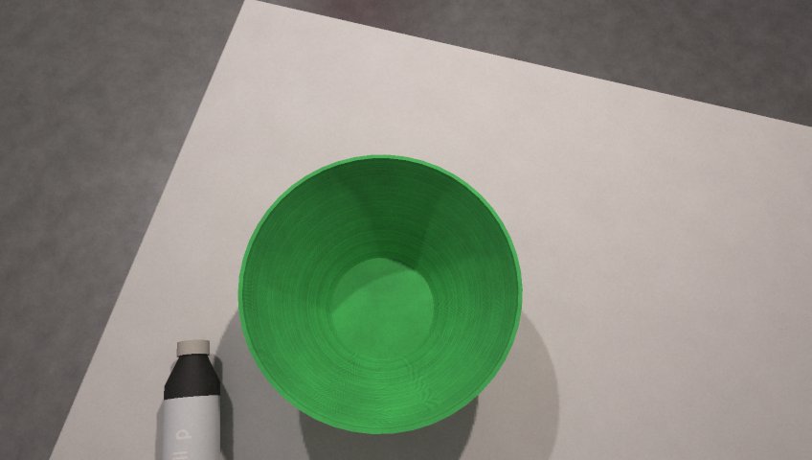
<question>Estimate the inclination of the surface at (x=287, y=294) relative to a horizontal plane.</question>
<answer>About 58 deg</answer>
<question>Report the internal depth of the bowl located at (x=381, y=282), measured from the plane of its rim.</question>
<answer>About 0.110 metres</answer>
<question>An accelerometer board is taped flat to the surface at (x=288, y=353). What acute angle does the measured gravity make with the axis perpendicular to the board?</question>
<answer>About 60 deg</answer>
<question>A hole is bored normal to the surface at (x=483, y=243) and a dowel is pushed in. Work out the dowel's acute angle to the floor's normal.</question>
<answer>About 62 deg</answer>
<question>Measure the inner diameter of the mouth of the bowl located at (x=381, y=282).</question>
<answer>About 0.237 metres</answer>
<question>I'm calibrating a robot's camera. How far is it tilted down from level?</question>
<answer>About 71 deg</answer>
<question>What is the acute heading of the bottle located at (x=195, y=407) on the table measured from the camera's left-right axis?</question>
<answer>About 84 deg</answer>
